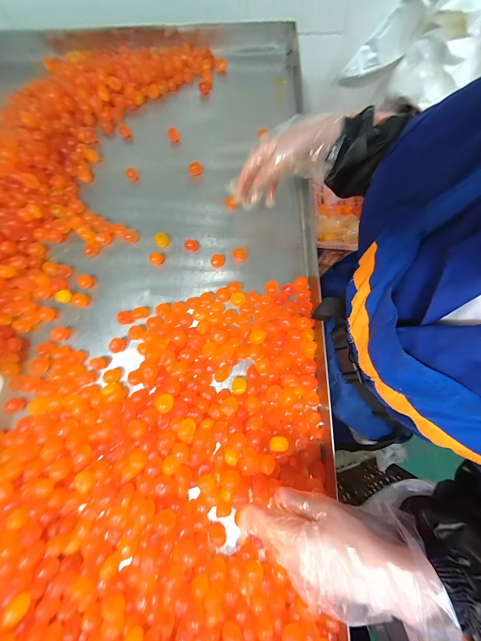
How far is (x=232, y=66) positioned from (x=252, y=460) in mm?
872

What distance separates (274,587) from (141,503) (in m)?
0.216

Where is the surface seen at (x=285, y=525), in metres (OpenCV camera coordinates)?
(0.047, 0.211, 0.223)

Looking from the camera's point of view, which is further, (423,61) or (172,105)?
(423,61)

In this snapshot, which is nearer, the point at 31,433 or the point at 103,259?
the point at 31,433

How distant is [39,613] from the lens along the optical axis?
27.5 cm

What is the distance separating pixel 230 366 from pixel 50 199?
504 mm

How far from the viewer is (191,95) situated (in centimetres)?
51.8

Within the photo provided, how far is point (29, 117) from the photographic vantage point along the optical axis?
429mm

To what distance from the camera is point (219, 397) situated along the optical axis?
35.6cm

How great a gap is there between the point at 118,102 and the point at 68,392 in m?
0.650

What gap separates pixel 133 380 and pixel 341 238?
0.765 m

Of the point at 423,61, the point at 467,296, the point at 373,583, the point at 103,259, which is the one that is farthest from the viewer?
the point at 423,61

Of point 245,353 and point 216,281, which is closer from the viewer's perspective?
point 245,353

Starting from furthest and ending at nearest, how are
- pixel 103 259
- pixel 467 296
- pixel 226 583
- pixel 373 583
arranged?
pixel 103 259, pixel 226 583, pixel 373 583, pixel 467 296

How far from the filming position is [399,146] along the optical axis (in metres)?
0.252

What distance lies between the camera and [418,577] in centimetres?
17.3

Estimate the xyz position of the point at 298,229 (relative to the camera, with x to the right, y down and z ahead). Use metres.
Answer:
(0.115, -0.181, 0.427)

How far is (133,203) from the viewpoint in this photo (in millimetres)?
457

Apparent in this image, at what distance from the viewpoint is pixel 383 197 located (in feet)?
0.851

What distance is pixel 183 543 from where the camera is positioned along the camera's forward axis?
302 millimetres

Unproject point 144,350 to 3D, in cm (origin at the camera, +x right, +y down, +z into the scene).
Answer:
(-16.6, 5.1, 37.1)

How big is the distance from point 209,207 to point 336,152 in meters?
0.246
